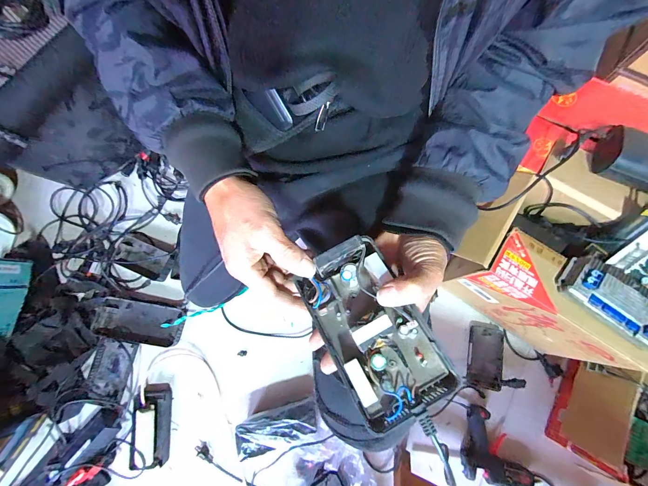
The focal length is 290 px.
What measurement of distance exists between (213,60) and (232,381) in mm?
729

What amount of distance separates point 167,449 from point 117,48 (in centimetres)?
82.6

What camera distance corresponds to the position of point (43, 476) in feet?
2.20

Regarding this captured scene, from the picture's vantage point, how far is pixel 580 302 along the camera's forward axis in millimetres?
523

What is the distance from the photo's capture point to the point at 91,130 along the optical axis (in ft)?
2.41

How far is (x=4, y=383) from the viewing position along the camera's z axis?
0.64 metres

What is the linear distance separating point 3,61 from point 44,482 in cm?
88.4

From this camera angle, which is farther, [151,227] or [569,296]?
[151,227]

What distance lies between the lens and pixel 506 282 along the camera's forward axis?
557mm

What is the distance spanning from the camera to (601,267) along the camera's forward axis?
0.53 metres

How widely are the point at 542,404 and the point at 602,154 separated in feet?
2.01

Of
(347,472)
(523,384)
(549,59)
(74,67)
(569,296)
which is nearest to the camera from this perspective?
(549,59)

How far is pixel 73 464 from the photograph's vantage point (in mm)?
637

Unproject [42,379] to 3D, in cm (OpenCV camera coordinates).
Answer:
(-65.8, 31.8, 68.5)

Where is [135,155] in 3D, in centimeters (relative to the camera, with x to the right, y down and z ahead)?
(-57.1, -26.6, 89.1)

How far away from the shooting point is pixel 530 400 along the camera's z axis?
29.60 inches

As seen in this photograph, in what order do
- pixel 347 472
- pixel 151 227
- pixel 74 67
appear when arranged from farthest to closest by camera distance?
1. pixel 151 227
2. pixel 347 472
3. pixel 74 67

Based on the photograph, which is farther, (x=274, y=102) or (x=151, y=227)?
(x=151, y=227)

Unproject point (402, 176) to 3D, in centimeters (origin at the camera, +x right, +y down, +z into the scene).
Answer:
(9.9, -8.3, 36.8)

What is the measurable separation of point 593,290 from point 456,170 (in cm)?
43.3

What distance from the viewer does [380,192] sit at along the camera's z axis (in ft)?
1.25

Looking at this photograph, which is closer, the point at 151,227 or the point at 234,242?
the point at 234,242

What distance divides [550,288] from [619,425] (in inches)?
12.00
